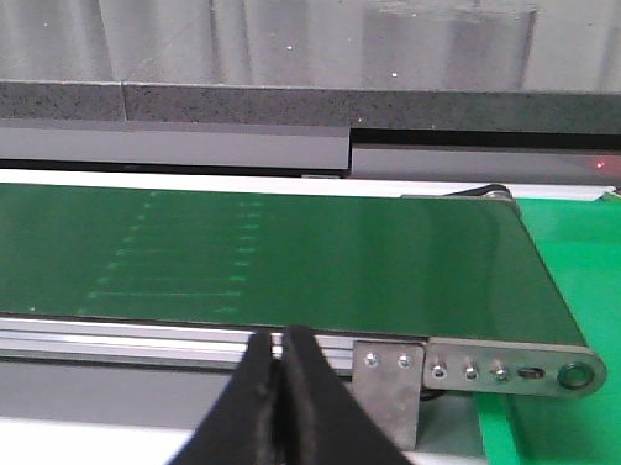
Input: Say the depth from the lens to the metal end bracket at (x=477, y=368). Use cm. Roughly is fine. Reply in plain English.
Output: It's 29 centimetres away.
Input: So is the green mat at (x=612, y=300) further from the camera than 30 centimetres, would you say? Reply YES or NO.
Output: YES
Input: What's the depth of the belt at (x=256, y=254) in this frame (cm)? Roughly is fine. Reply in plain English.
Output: 36 centimetres, roughly.
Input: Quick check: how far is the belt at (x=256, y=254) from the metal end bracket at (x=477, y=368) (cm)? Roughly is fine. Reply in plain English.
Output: Somewhere around 14 centimetres.
